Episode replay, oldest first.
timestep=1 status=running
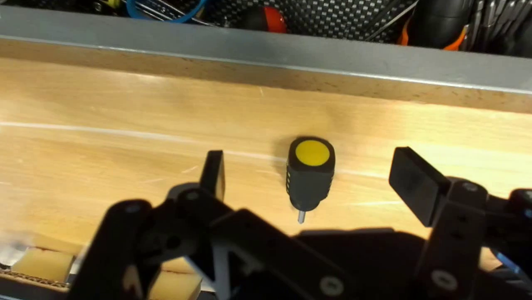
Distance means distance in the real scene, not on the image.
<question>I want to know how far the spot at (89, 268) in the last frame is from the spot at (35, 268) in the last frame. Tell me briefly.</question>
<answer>Roughly 46.7 cm in a straight line.</answer>
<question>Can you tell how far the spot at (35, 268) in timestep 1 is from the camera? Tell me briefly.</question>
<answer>42.7 cm, roughly.</answer>
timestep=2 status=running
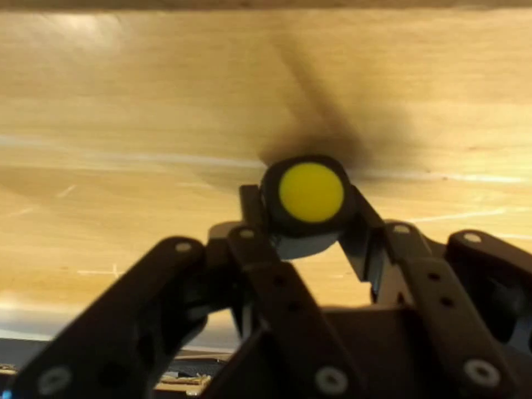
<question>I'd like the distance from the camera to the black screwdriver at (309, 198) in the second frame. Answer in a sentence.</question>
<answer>The black screwdriver at (309, 198) in the second frame sits about 14.1 cm away.</answer>
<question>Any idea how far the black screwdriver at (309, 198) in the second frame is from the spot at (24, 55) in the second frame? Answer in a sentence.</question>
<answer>It comes to 10.2 cm.</answer>
